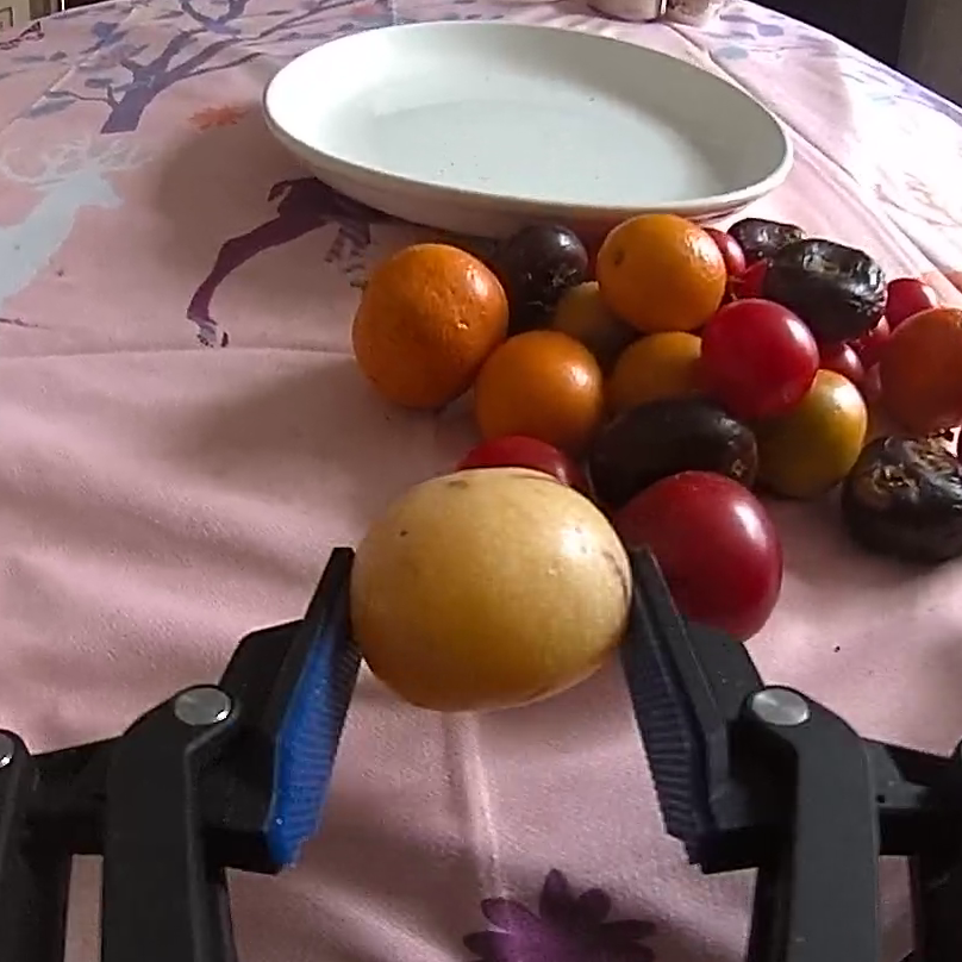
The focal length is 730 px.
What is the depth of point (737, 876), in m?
0.108
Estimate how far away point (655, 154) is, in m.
0.359
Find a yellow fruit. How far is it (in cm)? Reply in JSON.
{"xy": [491, 591], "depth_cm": 9.5}
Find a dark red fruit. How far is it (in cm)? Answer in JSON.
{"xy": [705, 549], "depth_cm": 14.1}
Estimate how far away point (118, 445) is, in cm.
19.6
